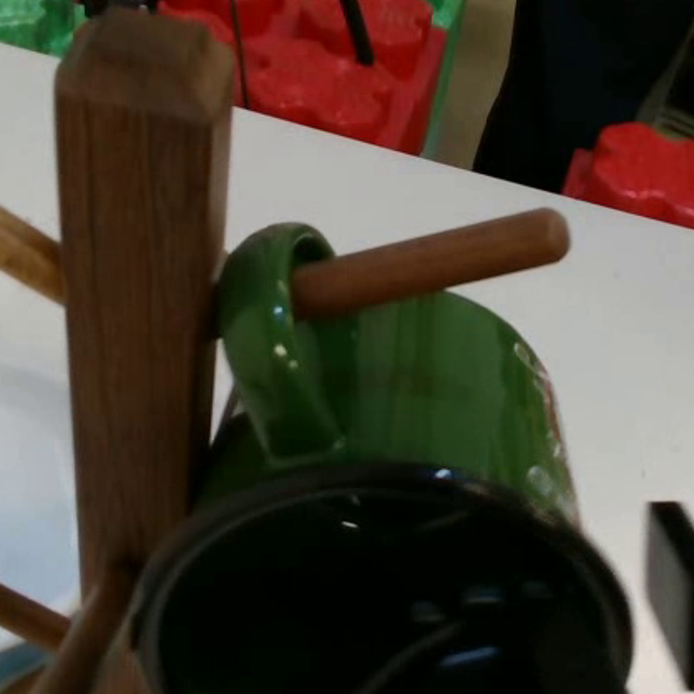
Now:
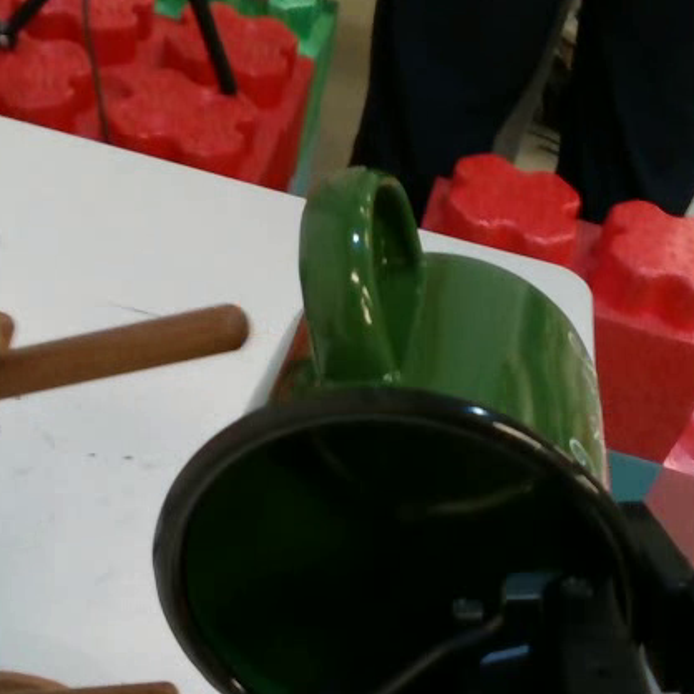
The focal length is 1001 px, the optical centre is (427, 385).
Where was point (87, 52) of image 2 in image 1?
[224, 22]
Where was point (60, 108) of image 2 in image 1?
hidden
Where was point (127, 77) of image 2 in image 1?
[264, 47]
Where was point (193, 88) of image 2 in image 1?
[329, 58]
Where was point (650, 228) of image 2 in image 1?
out of view
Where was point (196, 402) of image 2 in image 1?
hidden
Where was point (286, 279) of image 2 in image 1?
hidden
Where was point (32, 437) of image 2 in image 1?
hidden
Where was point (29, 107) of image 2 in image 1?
hidden
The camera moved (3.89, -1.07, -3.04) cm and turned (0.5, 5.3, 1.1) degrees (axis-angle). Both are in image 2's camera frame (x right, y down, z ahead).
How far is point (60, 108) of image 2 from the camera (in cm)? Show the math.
In image 1: hidden, so can't triangulate
Depth ≈ 86.4 cm
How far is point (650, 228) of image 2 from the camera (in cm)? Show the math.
In image 1: out of view, so can't triangulate
Depth ≈ 92.1 cm
